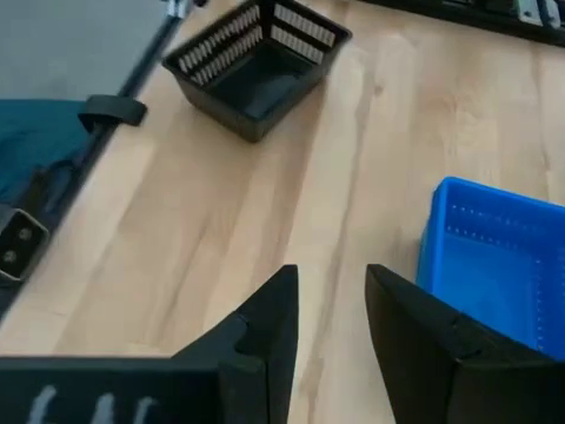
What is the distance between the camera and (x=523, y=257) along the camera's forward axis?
30.8 centimetres

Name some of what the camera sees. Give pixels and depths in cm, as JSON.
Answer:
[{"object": "blue basket", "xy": [517, 271], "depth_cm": 30.9}]

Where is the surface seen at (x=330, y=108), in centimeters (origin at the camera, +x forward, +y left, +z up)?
(39.3, -5.0, 10.7)

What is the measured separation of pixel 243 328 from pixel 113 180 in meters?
0.310

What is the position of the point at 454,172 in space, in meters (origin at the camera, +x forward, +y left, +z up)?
(0.363, -0.167, 0.038)

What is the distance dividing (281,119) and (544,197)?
0.266m

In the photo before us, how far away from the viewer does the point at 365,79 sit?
0.418 metres

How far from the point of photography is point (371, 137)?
0.378 m

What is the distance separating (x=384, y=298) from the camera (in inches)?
3.44

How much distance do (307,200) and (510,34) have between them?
0.366 meters

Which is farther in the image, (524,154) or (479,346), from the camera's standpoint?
(524,154)

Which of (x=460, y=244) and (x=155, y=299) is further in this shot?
(x=460, y=244)

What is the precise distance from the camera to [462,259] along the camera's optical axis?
1.034 feet

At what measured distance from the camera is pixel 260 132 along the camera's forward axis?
0.349 meters

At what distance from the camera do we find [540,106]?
1.358 ft

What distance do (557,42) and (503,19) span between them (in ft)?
0.252

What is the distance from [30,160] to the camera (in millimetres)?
578

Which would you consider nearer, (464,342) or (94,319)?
(464,342)
